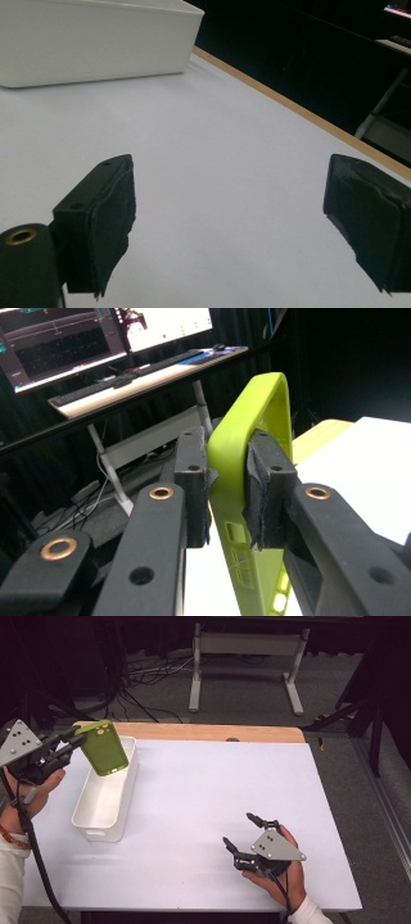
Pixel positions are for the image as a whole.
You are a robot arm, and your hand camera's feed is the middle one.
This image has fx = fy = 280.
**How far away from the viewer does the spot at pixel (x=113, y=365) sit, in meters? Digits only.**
1.589

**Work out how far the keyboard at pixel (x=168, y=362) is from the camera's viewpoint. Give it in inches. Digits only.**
62.2

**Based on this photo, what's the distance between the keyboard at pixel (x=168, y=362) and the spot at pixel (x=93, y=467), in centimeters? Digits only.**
101.0

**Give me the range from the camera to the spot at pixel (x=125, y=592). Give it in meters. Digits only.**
0.049

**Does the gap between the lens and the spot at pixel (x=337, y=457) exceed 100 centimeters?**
no

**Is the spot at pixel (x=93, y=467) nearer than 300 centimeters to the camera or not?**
yes

